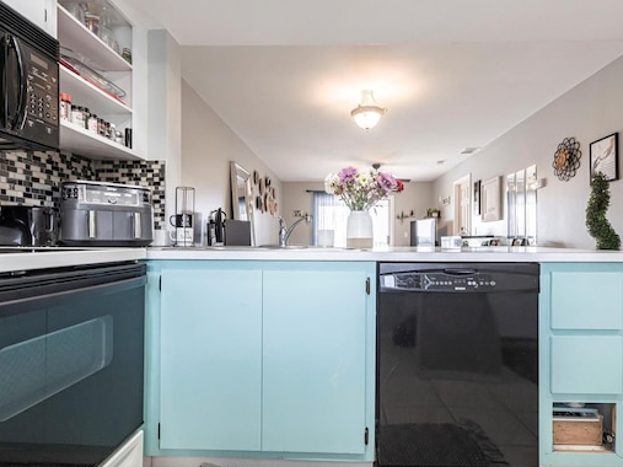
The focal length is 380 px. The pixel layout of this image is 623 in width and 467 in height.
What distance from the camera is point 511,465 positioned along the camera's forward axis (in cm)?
136

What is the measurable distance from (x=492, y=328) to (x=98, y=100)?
196 centimetres

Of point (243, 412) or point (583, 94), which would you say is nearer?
point (243, 412)

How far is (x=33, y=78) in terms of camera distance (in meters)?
1.23

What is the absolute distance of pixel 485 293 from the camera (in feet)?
4.47

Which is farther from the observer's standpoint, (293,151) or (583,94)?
(293,151)

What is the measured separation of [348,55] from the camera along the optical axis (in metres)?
2.99

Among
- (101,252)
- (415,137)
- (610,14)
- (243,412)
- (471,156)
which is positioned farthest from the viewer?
(471,156)

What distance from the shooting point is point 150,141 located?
2071 millimetres

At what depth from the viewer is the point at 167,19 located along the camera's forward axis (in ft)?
6.49

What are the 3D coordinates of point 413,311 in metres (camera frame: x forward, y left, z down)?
(1.39, -0.38, 0.29)

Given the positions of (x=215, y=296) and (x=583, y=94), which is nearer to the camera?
(x=215, y=296)

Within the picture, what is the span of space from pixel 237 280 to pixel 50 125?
0.80 m

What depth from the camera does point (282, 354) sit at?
1447 mm

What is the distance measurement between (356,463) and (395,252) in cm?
84

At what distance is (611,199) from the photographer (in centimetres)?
298

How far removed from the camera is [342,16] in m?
1.92

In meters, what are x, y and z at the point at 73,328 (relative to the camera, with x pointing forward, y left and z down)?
(1.10, 0.67, 0.27)

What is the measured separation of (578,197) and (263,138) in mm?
3877

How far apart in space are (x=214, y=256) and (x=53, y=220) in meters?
0.66

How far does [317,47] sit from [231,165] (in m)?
2.20

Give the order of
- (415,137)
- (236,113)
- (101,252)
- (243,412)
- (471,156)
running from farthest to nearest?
(471,156)
(415,137)
(236,113)
(243,412)
(101,252)

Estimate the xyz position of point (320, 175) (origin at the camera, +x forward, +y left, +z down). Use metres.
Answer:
(8.58, -0.21, -1.30)
